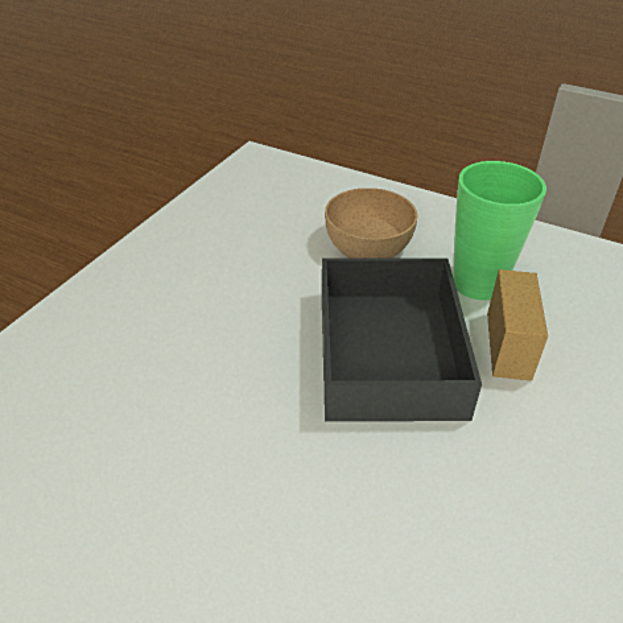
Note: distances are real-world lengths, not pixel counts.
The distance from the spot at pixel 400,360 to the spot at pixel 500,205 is 13.4 centimetres.
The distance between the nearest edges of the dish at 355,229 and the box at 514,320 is 9.0 centimetres.
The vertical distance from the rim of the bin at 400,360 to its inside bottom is 3.4 centimetres.
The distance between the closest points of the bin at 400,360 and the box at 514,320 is 2.3 centimetres.
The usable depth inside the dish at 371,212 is 2.7 centimetres.
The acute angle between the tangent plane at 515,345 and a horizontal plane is 90°.
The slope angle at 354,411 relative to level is 90°.
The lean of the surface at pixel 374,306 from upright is 90°.
